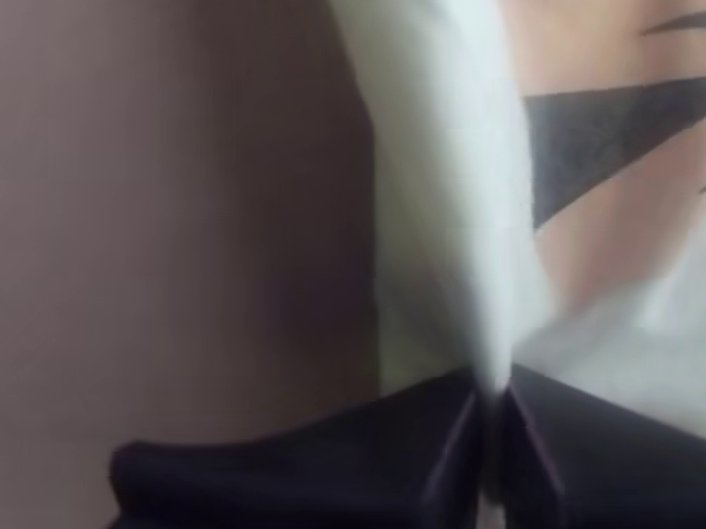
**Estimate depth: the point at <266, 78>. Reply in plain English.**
In this image, the depth of the point at <266, 78> is roughly 4.6 in.

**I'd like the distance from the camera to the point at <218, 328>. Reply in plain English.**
Seen from the camera, the point at <218, 328> lies at a depth of 4.7 in.

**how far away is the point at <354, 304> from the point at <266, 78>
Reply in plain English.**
The 3D distance between the point at <266, 78> and the point at <354, 304> comes to 2.2 in.

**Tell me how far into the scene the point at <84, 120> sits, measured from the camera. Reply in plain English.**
From the lens, the point at <84, 120> is about 4.4 in away.

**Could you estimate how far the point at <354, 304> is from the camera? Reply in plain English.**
The point at <354, 304> appears at a camera distance of 4.9 in.

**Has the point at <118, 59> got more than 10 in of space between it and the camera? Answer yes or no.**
No.

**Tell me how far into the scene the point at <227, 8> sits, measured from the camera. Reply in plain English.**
Measured from the camera, the point at <227, 8> is 4.5 in away.

